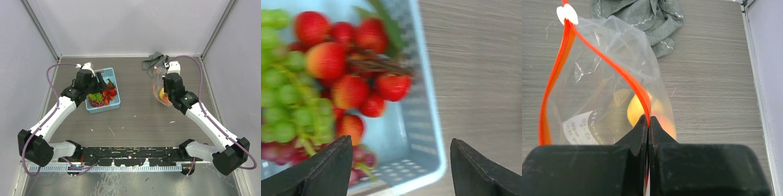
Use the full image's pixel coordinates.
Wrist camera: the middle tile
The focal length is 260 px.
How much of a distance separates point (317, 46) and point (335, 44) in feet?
0.057

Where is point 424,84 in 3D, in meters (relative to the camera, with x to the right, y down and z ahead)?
(0.036, -0.015, 0.277)

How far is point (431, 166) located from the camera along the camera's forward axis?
282 millimetres

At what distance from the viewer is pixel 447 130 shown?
0.372 metres

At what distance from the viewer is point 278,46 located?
0.232m

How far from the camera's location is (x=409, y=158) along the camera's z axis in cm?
32.8

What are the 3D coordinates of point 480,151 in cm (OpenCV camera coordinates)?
(13.9, 8.4, 39.0)

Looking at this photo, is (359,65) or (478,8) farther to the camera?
(478,8)

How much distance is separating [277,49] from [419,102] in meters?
0.155

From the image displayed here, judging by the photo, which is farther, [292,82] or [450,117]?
[450,117]

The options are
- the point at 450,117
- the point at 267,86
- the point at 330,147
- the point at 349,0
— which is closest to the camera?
the point at 330,147

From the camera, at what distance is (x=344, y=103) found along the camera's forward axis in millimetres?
266

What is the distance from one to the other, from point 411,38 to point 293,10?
0.479 feet

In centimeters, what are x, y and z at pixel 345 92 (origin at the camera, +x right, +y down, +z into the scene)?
(-4.6, -0.6, 26.2)

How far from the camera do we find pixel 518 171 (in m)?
0.412

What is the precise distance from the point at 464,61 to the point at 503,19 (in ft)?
0.356

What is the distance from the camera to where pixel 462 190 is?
111 millimetres

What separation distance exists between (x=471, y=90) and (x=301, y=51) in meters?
0.251

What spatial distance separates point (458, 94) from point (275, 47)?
0.837ft

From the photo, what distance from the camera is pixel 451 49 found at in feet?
1.254

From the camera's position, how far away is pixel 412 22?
27.7cm

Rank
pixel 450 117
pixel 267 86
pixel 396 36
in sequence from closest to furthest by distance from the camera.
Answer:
pixel 267 86, pixel 396 36, pixel 450 117
